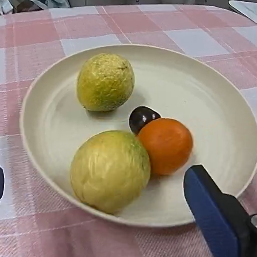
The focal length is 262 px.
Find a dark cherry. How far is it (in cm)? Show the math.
Pixel: (142, 118)
Edge pixels: (129, 126), (152, 109)
Apparent span = sqrt((152 - 129)**2 + (126 - 109)**2) = 29 px
Physical span ~ 2.3 cm
Depth = focal length * physical span / apparent span = 262 * 2.3 / 29 = 20.8 cm
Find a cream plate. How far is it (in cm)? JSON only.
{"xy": [220, 100], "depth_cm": 23.6}
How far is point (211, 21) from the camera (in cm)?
43.2
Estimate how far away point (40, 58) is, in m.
0.317
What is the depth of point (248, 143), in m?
0.192
